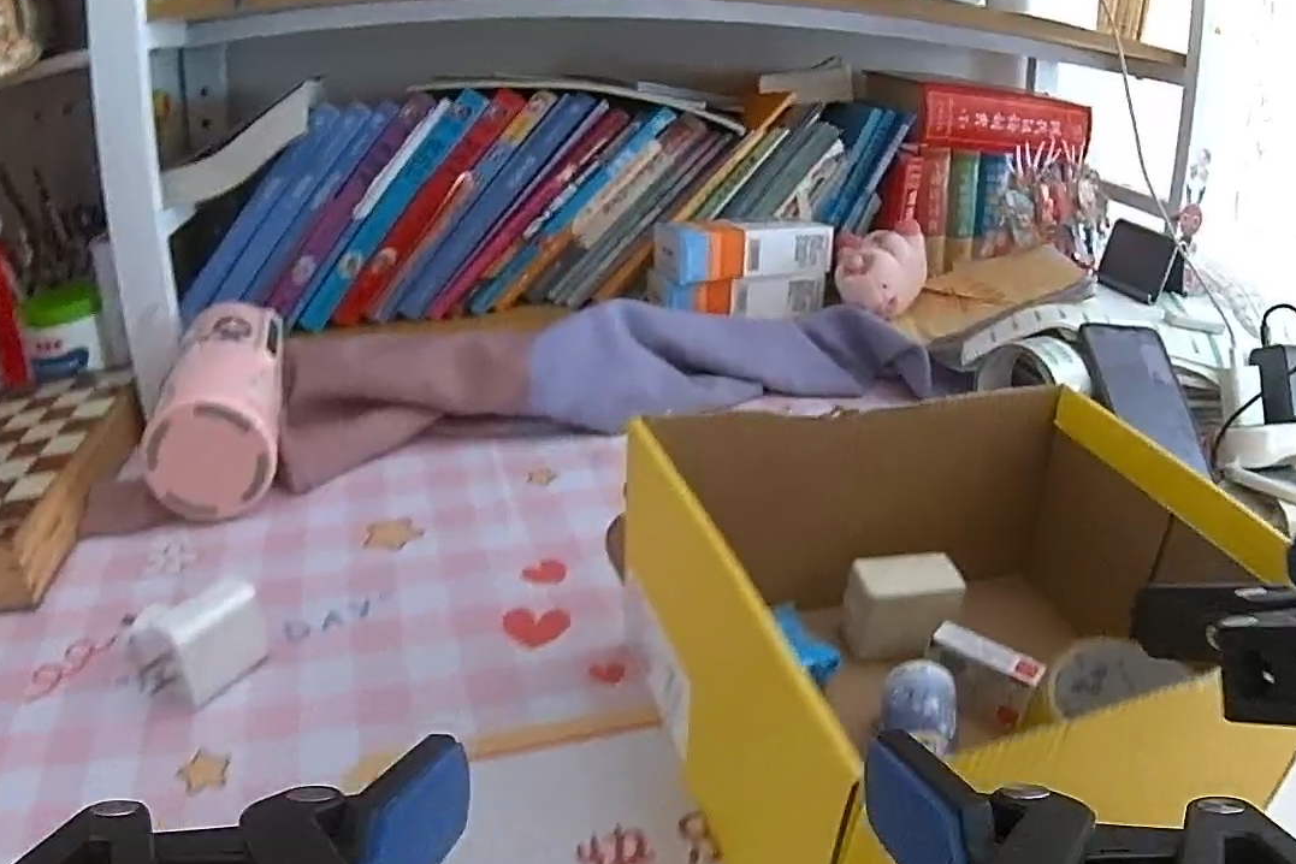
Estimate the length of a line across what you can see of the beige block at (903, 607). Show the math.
Actual span ≈ 5.9 cm
Opposite edges: (844, 612), (962, 603)
Span in pixels = √((962 − 844)² + (612 − 603)²) = 118 px
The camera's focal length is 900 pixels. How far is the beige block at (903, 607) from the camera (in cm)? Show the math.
Depth = focal length × actual span ÷ span in pixels = 900 × 5.9 ÷ 118 = 45.0 cm
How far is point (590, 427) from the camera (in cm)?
63.8
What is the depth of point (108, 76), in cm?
47.4
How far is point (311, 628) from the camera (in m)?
0.436
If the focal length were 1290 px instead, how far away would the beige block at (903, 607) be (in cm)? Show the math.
Depth = focal length × actual span ÷ span in pixels = 1290 × 5.9 ÷ 118 = 64.5 cm
